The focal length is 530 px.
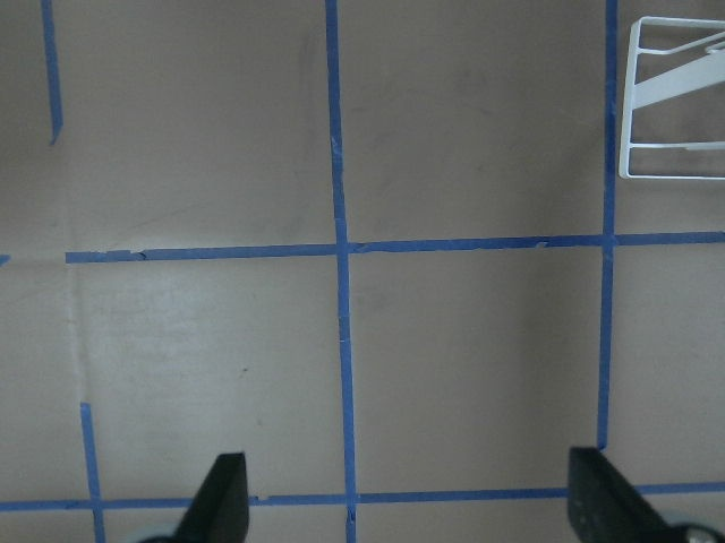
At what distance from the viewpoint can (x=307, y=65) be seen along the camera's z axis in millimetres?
455

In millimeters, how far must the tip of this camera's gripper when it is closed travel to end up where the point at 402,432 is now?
351

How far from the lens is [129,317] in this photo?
0.486 m

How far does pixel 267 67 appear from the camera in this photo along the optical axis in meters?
0.456

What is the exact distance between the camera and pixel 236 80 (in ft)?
1.501

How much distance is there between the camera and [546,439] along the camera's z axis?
49.7cm

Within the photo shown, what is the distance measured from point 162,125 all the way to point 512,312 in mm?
355

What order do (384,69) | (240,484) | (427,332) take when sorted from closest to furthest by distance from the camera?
1. (240,484)
2. (384,69)
3. (427,332)

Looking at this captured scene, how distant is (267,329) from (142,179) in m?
0.175

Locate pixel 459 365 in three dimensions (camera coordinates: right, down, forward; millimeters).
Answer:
(88, 88, 489)

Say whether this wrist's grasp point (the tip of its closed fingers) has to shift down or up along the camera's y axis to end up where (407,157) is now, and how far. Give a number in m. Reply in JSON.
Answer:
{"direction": "up", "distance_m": 0.158}

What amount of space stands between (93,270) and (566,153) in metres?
0.438

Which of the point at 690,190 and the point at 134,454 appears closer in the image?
the point at 690,190

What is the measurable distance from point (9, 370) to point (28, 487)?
0.386ft

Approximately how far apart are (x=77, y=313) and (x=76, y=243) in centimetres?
6.5

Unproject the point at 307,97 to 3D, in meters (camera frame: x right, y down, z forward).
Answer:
(-0.050, -0.151, 0.459)

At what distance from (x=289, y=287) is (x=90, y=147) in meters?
0.215

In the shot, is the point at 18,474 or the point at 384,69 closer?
the point at 384,69

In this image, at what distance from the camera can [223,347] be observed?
48.9cm

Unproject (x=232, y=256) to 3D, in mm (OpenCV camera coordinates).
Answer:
(-120, -14, 478)

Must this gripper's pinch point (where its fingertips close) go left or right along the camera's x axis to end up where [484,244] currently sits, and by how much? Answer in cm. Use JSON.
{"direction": "right", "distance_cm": 9.6}

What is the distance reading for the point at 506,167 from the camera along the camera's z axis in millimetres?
465

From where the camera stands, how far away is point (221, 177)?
46.8cm

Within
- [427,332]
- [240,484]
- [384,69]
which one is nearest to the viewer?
[240,484]

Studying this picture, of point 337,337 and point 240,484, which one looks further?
point 337,337

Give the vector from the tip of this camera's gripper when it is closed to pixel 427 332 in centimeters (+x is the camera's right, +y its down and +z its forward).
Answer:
(4.6, -0.2, 32.5)

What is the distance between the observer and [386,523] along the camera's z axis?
509 mm
